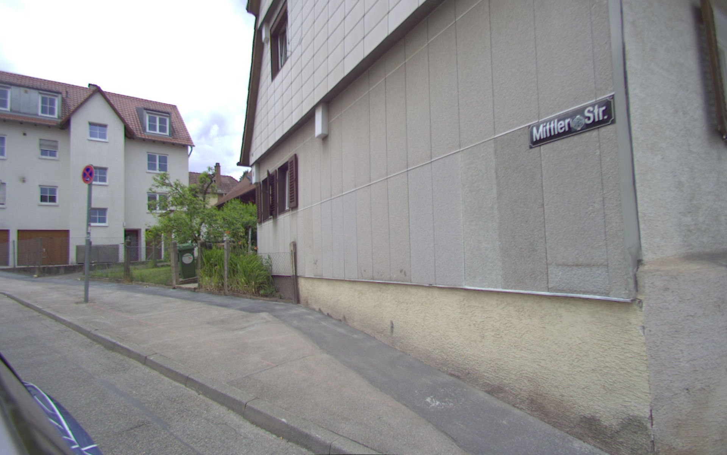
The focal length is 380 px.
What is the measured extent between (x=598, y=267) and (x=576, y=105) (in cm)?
107

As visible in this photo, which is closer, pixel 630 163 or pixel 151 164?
pixel 630 163

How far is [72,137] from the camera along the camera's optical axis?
23.3m

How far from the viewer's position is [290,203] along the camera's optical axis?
867 cm

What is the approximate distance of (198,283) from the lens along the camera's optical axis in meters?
10.5

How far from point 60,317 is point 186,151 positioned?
23.4 m

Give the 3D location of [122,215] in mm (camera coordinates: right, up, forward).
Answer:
(-15276, 641, 24543)

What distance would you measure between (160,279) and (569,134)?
1188cm

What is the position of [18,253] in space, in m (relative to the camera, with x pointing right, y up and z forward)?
(-19.79, -1.54, 22.03)

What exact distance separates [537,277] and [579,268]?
12.4 inches

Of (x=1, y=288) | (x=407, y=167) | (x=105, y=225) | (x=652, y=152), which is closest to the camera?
(x=652, y=152)

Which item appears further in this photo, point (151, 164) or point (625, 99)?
point (151, 164)

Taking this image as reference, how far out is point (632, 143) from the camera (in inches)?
91.2

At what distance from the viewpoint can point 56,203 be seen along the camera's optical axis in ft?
86.0

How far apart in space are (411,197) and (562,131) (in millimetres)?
1809

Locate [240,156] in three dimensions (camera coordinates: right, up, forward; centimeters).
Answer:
(-324, 188, 1041)

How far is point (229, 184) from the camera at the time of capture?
45078mm

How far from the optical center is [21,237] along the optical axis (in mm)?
22176

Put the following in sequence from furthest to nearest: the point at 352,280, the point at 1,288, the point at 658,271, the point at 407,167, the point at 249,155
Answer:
the point at 1,288 > the point at 249,155 > the point at 352,280 > the point at 407,167 > the point at 658,271

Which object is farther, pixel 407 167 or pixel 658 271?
pixel 407 167

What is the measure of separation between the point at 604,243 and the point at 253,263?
27.2 ft

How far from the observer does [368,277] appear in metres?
4.93

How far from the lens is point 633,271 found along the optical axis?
2.27 metres
